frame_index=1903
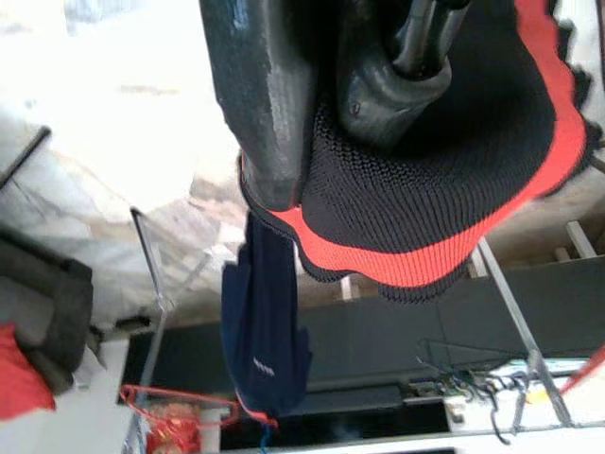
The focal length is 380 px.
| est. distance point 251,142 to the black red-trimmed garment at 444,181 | 3.3 cm |
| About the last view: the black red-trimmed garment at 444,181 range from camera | 6.4 cm |
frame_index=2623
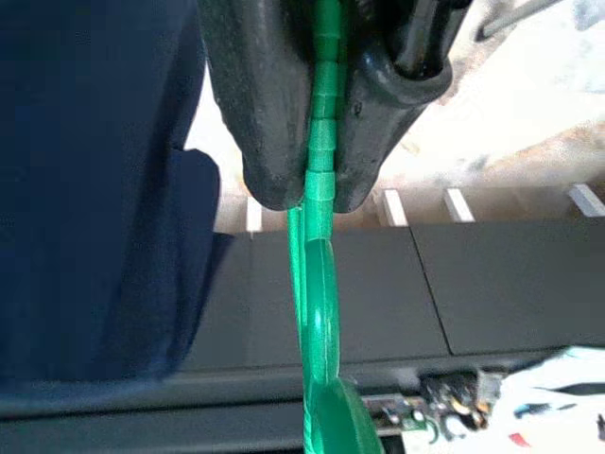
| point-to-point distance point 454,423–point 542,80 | 81.5 cm |
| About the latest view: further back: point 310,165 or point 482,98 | point 482,98 |
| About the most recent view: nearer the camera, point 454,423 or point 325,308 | point 325,308 |
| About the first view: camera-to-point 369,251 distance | 8.0 cm |
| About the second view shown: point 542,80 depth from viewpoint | 88.5 cm |
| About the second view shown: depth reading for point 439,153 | 101.9 cm |
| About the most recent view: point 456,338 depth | 72.8 cm |
